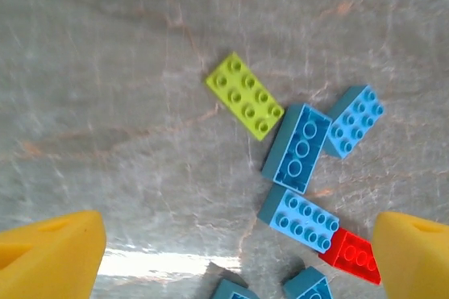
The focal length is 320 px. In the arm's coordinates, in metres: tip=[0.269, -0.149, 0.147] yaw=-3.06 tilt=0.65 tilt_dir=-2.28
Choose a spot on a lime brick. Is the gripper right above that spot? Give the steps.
Lime brick: pixel (243, 96)
Where the gripper would land: (144, 159)
Error right in the picture ≈ 0.072 m
Error up in the picture ≈ 0.042 m
Picture right, in the arm's axes = (cos(yaw), sin(yaw)) = (cos(-3.06), sin(-3.06)) = (-0.997, -0.082)
Picture up, in the arm's axes = (-sin(yaw), cos(yaw)) = (0.082, -0.997)
Move = error right × picture right + error up × picture up = 0.072 × (-0.997, -0.082) + 0.042 × (0.082, -0.997) = (-0.068, -0.048) m
Goal = tip + move = (0.269, -0.149) + (-0.068, -0.048) = (0.201, -0.197) m
Length of the move = √((-0.068)² + (-0.048)²) = 0.083 m
Lined up (within 0.02 m)? 0.083 ≥ 0.02, so no
